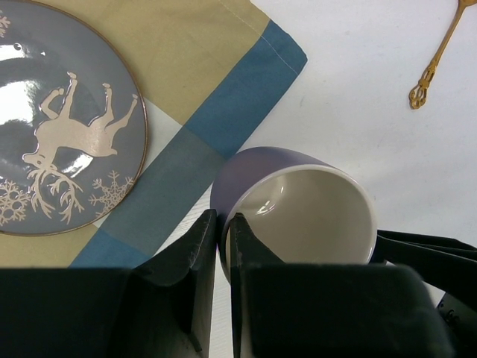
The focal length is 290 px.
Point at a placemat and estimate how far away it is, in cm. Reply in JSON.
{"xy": [212, 63], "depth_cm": 30.5}
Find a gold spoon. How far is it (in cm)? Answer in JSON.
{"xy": [418, 95], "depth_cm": 37.0}
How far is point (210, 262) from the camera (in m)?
0.121
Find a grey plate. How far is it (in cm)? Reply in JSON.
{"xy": [73, 124], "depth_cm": 28.3}
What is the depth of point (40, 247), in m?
0.298
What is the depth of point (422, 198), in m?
0.403
